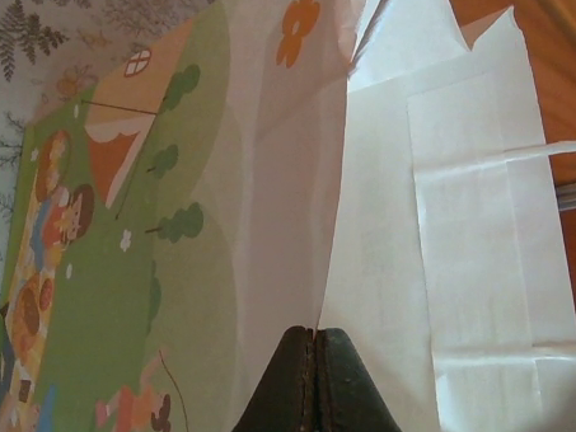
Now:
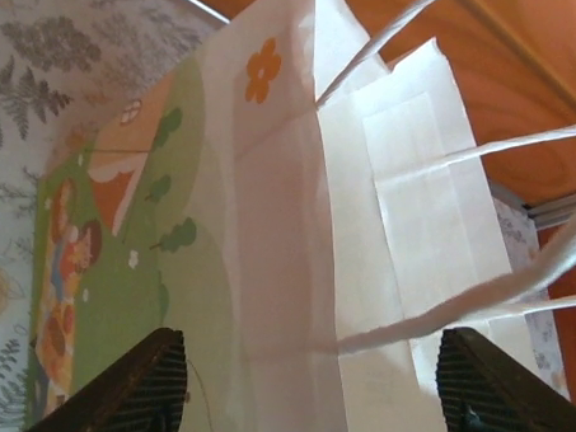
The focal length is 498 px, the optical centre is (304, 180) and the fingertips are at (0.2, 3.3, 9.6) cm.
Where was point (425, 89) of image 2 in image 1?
[490, 68]
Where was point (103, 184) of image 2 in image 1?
[101, 145]
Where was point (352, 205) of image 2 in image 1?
[384, 196]
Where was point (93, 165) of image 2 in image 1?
[90, 120]
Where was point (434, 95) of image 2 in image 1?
[500, 77]
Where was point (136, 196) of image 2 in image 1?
[137, 165]
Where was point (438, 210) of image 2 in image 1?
[487, 214]
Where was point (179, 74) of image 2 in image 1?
[200, 22]
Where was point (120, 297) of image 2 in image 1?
[106, 282]
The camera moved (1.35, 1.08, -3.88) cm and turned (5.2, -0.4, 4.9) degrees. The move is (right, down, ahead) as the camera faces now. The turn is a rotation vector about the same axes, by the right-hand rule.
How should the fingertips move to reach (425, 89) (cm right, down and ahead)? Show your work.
In image 1: (490, 68)
Lens distortion: small
With the camera's turn undone = (490, 68) rotated by (-5.2, 0.4, -4.9) degrees = (482, 99)
Disparity in x = 482 - 425 = 57 px
Pixels from centre = 482 - 304 = 178 px
Depth = (focal length · move right - pixels from centre · move ahead) / disparity = (498 · 1.35 - 178 · (-3.88)) / 57 = (672.3 - (-690.64)) / 57 = 1362.94 / 57 = 23.9 cm
Right of the camera = (x - centre x) · depth / focal length = (425 - 304) · 23.9 / 498 = 5.8 cm
Down from the camera = (y - centre y) · depth / focal length = (89 - 180) · 23.9 / 498 = -4.4 cm
Offset = (right, down, depth) - fingertips = (5.8, -4.4, 23.9) - (0.2, 3.3, 9.6) = (5.6, -7.7, 14.3) cm
Would closing now pinch that exact spot? no
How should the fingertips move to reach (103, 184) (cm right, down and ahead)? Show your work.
In image 1: (101, 145)
Lens distortion: small
With the camera's turn undone = (101, 145) rotated by (-5.2, 0.4, -4.9) degrees = (105, 207)
Disparity in y = 207 - 184 = 23 px
Pixels from centre = 207 - 180 = 27 px
Depth = (focal length · move down - pixels from centre · move ahead) / disparity = (498 · 1.08 - 27 · (-3.88)) / 23 = (537.84 - (-104.76)) / 23 = 642.6 / 23 = 27.9 cm
Right of the camera = (x - centre x) · depth / focal length = (103 - 304) · 27.9 / 498 = -11.3 cm
Down from the camera = (y - centre y) · depth / focal length = (184 - 180) · 27.9 / 498 = 0.2 cm
Offset = (right, down, depth) - fingertips = (-11.3, 0.2, 27.9) - (0.2, 3.3, 9.6) = (-11.5, -3.1, 18.3) cm
Would closing now pinch that exact spot? no
